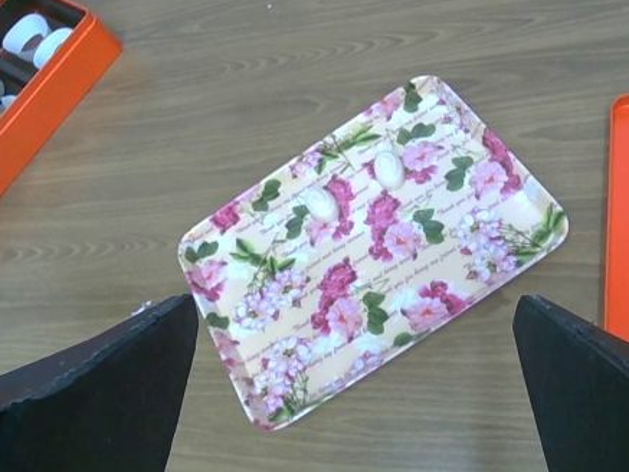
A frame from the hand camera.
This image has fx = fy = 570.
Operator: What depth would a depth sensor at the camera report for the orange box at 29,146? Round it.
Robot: roughly 69 centimeters
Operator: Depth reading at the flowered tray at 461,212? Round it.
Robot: roughly 47 centimeters
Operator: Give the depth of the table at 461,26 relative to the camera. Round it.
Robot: roughly 55 centimeters
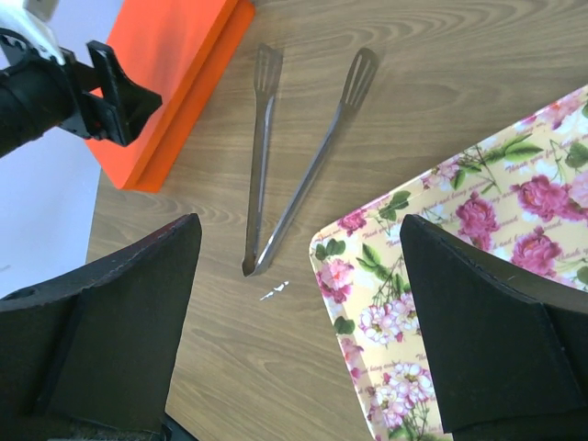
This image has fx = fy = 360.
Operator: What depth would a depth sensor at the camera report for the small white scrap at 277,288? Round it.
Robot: roughly 42 centimeters
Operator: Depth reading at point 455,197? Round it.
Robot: roughly 32 centimeters
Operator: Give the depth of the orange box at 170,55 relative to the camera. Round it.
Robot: roughly 49 centimeters
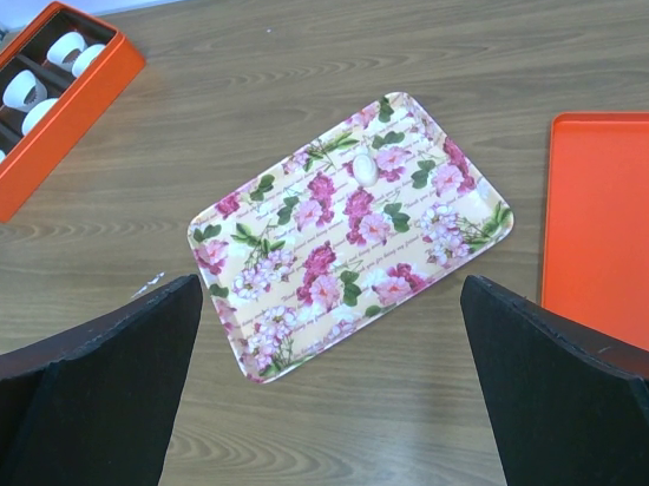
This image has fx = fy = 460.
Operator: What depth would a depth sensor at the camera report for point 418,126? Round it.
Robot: roughly 50 centimeters
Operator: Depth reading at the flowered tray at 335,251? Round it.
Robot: roughly 47 centimeters
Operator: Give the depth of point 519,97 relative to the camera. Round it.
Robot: roughly 48 centimeters
